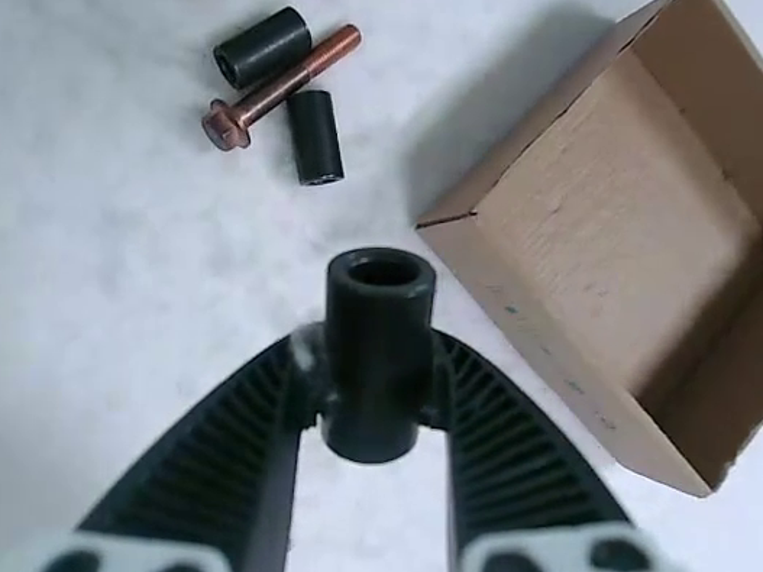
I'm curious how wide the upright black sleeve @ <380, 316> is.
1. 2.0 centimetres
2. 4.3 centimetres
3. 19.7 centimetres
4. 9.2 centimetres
1
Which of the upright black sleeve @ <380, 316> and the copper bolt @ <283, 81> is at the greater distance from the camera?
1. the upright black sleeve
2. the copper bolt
2
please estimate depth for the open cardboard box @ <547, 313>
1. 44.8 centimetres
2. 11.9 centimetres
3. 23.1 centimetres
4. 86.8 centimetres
3
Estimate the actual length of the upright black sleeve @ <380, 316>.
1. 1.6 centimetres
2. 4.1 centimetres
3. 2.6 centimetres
2
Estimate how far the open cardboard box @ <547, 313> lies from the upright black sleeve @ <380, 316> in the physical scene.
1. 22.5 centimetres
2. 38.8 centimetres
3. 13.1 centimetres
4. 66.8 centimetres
3
